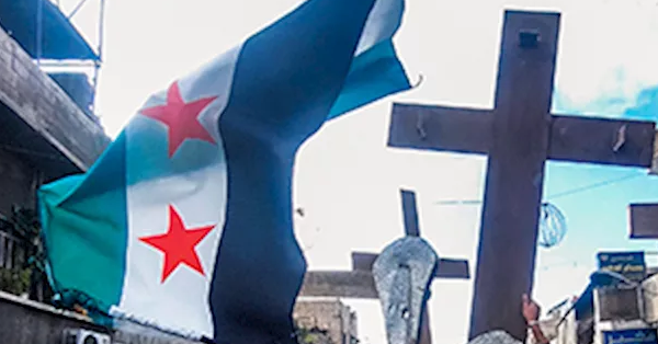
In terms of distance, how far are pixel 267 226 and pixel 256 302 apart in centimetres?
41

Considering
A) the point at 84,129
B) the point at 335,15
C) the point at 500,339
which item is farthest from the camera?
the point at 84,129

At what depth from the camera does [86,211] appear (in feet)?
18.0

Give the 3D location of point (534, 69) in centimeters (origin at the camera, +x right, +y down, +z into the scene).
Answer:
(95, -47, 431)

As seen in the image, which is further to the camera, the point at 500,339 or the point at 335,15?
the point at 335,15

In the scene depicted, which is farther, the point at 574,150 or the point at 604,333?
the point at 604,333

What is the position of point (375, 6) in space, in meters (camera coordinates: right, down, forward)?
(0.27, -0.94, 5.40)

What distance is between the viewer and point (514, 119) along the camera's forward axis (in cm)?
430

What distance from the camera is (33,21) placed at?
1825 centimetres

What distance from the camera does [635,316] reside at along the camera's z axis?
20736 millimetres

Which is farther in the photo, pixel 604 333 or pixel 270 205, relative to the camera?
pixel 604 333

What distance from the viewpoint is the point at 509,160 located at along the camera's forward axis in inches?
168

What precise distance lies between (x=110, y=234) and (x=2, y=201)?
38.0ft

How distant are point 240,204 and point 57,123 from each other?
12548 millimetres

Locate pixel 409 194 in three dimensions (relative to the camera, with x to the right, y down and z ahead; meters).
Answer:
(0.43, 0.12, 4.99)

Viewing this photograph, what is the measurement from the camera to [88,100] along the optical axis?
812 inches

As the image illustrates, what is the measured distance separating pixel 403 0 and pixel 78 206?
2180 millimetres

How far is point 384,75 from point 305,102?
66 cm

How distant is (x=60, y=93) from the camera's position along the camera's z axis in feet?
56.3

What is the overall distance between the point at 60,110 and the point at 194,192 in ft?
41.3

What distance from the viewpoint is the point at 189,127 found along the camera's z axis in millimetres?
5191

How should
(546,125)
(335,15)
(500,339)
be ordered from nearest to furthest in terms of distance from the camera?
(500,339)
(546,125)
(335,15)

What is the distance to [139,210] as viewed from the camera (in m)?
5.27
